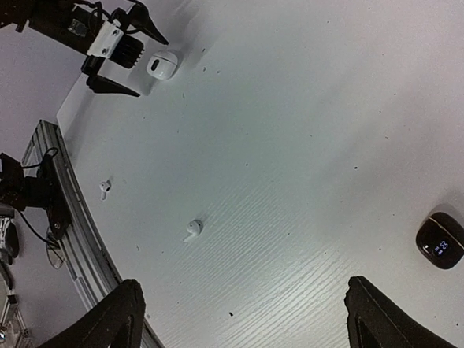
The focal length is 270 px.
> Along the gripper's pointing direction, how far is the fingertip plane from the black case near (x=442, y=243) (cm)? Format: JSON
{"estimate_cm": 7.8}
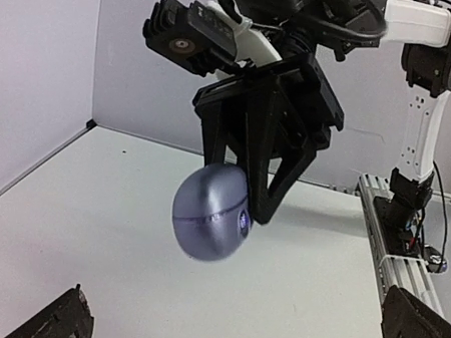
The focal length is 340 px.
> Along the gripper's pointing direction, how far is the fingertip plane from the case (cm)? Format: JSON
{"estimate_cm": 6.2}
